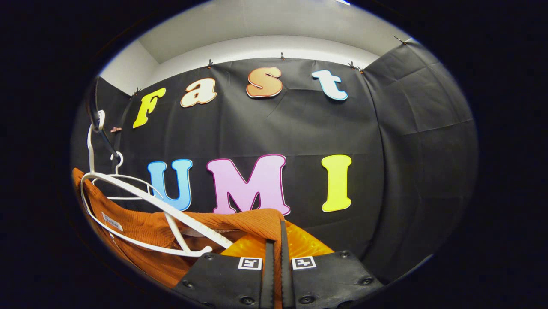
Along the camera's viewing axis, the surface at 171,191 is 52.0 cm out.
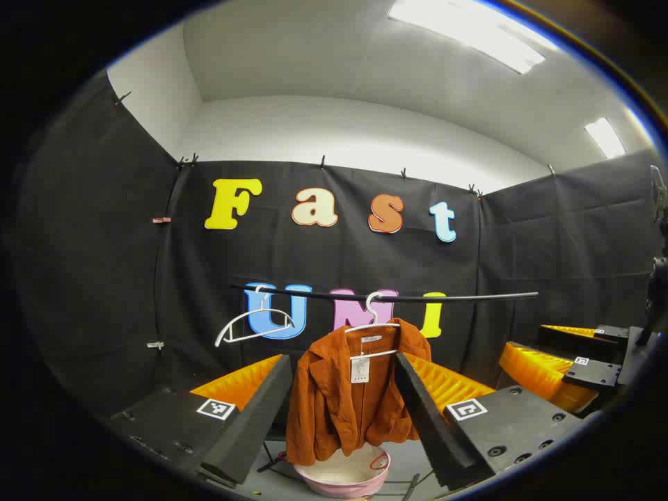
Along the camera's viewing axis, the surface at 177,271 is 94.7 cm out.
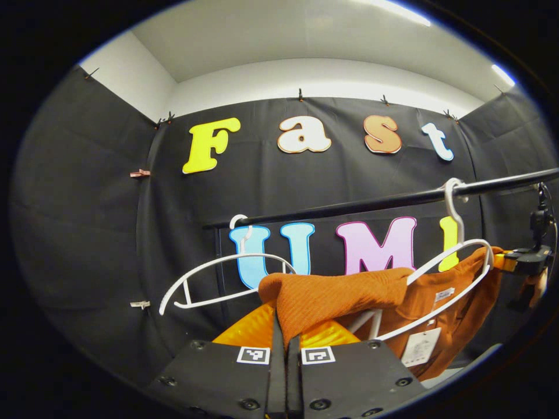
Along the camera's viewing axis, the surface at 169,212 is 75.1 cm out.
